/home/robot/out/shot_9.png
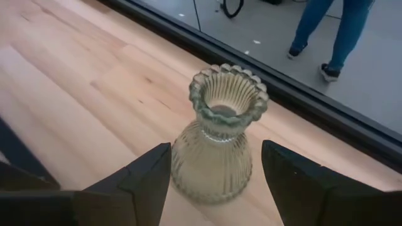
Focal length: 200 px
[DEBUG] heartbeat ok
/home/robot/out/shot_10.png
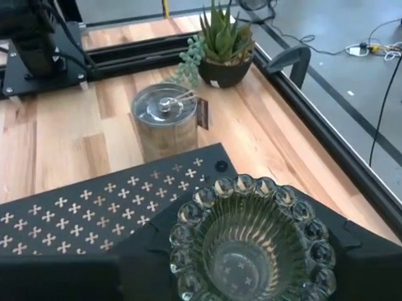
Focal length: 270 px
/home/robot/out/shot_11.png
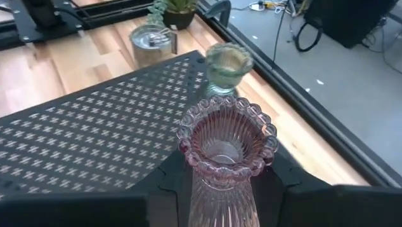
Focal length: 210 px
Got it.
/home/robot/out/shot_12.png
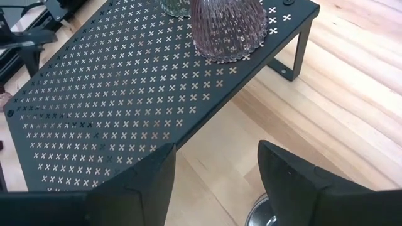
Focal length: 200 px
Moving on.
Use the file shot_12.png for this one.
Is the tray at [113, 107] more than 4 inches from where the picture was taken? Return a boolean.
True
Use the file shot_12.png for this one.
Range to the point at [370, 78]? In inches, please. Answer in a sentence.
Seen from the camera, the point at [370, 78] lies at a depth of 10.4 inches.
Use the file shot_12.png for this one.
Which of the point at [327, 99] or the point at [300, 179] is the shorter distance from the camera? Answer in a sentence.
Between the point at [327, 99] and the point at [300, 179], the lens is nearest to the point at [300, 179].
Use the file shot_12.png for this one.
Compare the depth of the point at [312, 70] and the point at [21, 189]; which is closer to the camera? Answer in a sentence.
Depth-wise, of the point at [312, 70] and the point at [21, 189], the nearer is the point at [312, 70].
